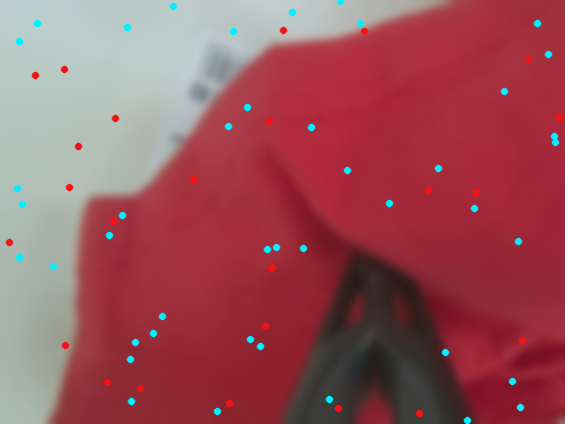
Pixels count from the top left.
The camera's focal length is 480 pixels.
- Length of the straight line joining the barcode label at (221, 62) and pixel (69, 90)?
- approx 48mm
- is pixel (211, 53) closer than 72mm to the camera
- no
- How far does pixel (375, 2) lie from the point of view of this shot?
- I'd say 171mm.
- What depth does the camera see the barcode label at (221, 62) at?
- Depth: 171mm.
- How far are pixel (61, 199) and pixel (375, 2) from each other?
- Around 125mm, point to point.
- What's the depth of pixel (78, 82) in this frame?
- Maybe 167mm.
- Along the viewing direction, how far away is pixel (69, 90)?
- Roughly 167mm from the viewpoint.
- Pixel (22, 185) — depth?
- 169mm from the camera.
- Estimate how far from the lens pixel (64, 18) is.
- Roughly 166mm from the viewpoint.
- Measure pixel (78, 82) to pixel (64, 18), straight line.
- 20mm
